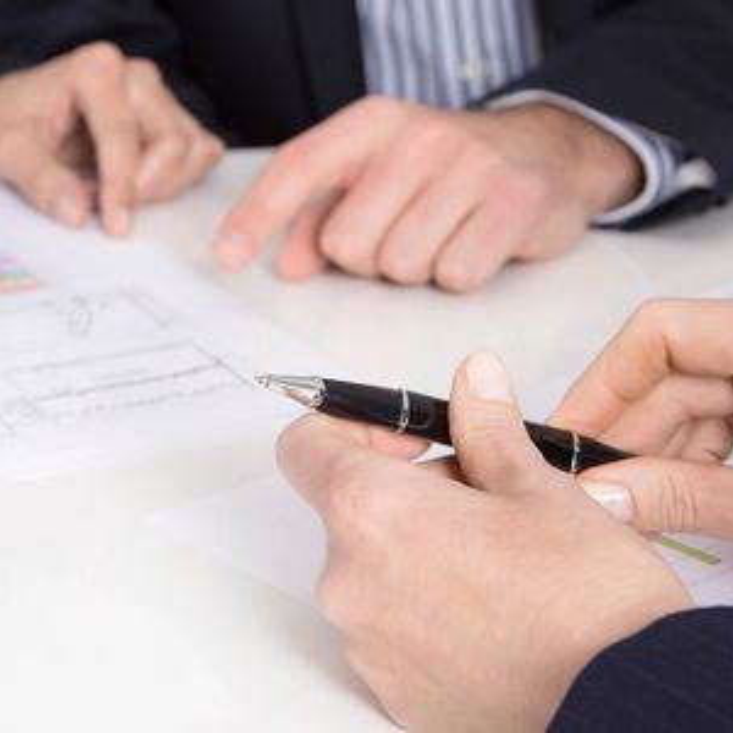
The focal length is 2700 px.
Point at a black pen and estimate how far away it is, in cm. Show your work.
Position in the image: (428, 419)
Edge pixels: (257, 379), (629, 458)
Size in pixels = √((629 - 257)² + (458 - 379)²) = 380 px
Physical size ≈ 11.2 cm
Depth = focal length × physical size / size in pixels = 2700 × 11.2 / 380 = 79.6 cm
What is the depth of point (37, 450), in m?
0.885
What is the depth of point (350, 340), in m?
0.992
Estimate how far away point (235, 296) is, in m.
1.037
